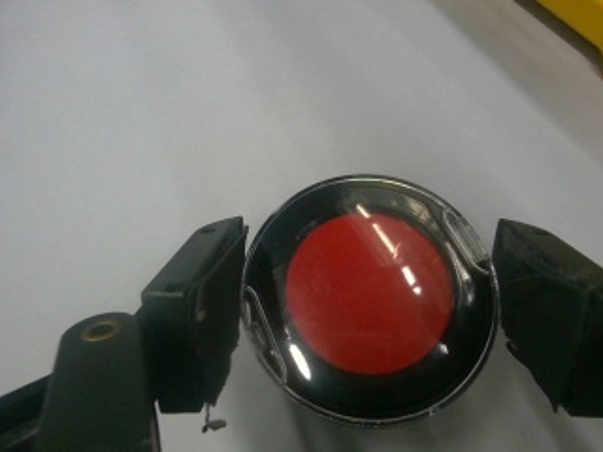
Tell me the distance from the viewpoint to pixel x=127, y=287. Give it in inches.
5in
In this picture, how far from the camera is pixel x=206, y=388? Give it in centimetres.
7cm
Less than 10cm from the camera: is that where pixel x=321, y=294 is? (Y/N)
Y
